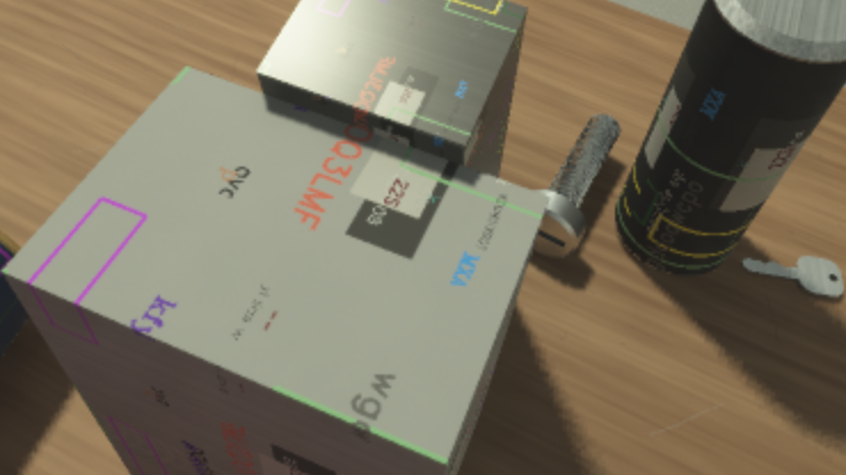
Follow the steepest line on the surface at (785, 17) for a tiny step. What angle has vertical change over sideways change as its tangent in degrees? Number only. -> 0
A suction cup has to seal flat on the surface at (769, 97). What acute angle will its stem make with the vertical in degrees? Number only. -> 90
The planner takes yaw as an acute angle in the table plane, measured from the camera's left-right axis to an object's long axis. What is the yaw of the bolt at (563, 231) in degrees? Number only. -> 60
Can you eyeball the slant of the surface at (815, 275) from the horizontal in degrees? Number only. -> 1
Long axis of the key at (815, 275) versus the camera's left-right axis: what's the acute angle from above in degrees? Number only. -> 9
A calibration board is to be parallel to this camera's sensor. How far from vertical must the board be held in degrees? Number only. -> 56
